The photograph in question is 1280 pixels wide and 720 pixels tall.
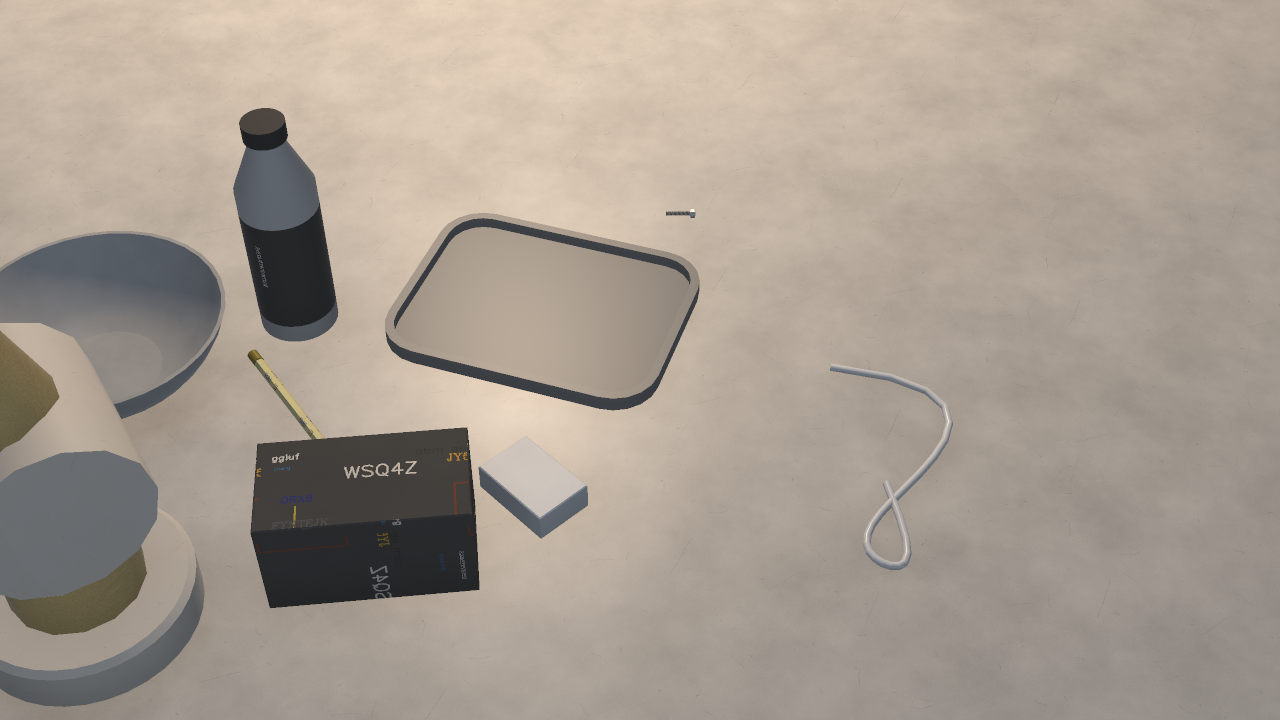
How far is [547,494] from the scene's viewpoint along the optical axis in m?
1.025

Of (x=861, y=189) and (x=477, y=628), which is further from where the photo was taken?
(x=861, y=189)

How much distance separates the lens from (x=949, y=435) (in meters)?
1.088

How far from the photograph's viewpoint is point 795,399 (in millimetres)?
1117

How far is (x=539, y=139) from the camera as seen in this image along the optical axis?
4.365 feet

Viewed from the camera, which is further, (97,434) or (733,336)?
(733,336)

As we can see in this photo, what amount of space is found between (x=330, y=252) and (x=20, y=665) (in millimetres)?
423

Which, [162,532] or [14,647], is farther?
[162,532]

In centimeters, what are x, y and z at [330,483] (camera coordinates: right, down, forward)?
(-18.7, 7.5, 95.9)

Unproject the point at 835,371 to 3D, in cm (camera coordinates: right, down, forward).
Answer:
(14.0, 0.8, 113.5)

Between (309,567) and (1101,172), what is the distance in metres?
0.730

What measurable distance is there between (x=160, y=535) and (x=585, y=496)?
0.878 ft

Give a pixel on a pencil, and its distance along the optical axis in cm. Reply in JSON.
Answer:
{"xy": [284, 395], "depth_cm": 110.6}

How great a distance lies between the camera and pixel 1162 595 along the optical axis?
0.997m

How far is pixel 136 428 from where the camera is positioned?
1092 mm

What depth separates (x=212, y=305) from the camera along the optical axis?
1125 millimetres

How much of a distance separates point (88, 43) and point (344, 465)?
2.156 ft

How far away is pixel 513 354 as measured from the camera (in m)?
1.142
